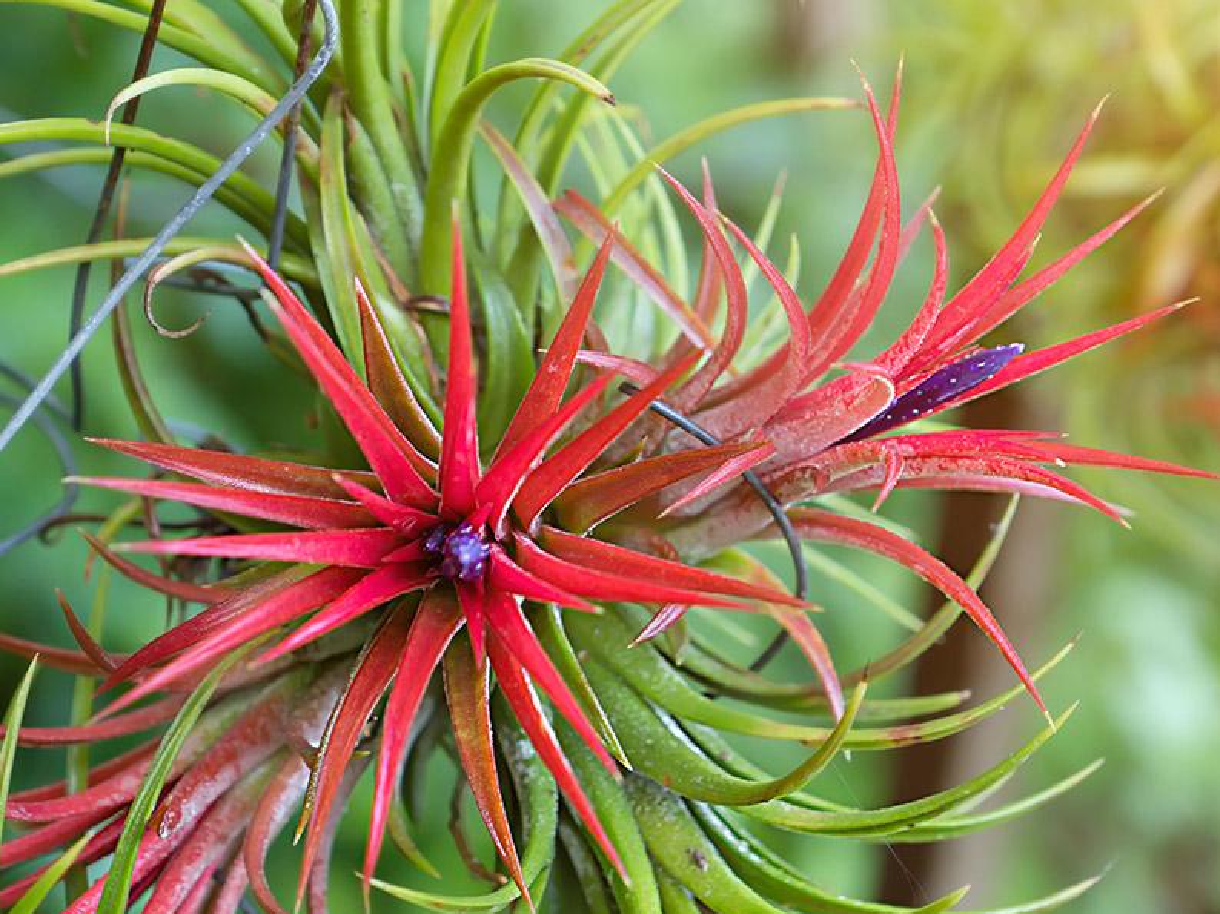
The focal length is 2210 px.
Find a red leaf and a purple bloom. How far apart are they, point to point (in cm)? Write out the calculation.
Red leaf: pixel (348, 733), depth ~ 22.8 cm
Purple bloom: pixel (939, 389), depth ~ 24.5 cm
Offset in the image plane ~ 7.4 cm
Depth offset = 24.5 - 22.8 = 1.7 cm
Total distance = sqrt(offset in the image plane**2 + depth offset**2) = sqrt(7.4**2 + 1.7**2) = 7.6 cm
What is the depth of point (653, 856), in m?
0.253
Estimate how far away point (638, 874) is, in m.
0.246
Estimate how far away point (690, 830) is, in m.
0.253
